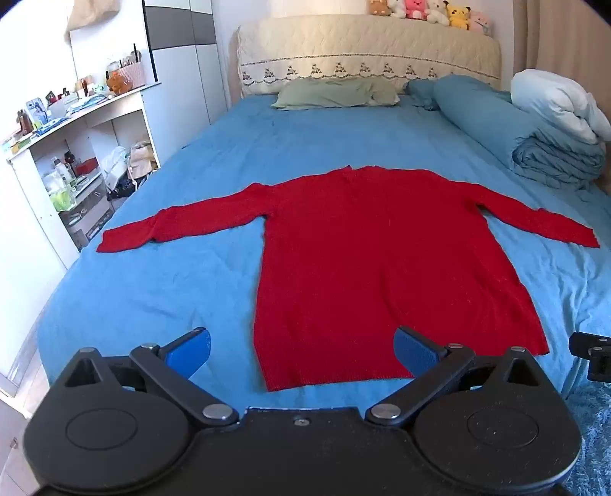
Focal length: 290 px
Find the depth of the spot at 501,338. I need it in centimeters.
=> about 27.2 centimeters
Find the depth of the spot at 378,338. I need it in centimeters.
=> about 30.2 centimeters
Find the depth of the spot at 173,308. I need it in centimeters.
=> about 38.8 centimeters
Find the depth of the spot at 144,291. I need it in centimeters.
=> about 41.8 centimeters
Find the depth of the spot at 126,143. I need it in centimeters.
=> about 110.9 centimeters
